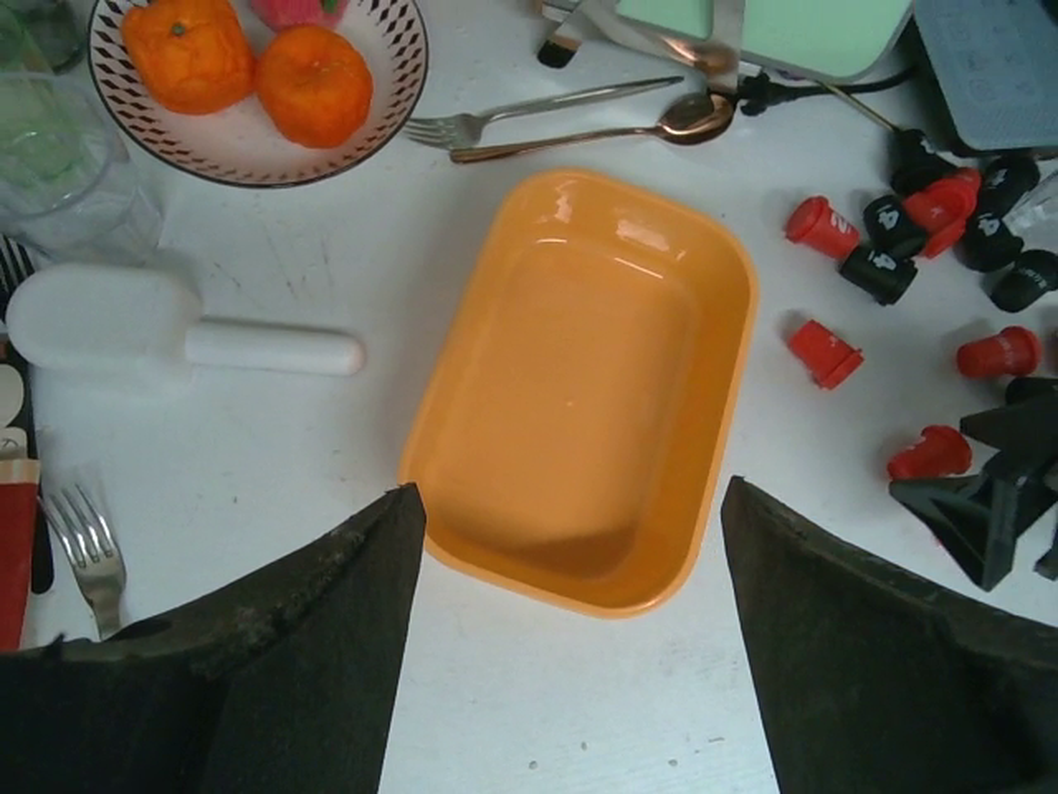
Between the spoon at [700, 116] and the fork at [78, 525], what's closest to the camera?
the fork

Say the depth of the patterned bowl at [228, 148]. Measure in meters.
0.416 m

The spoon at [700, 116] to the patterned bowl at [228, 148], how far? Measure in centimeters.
32.9 cm

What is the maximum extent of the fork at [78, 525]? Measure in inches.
3.1 in

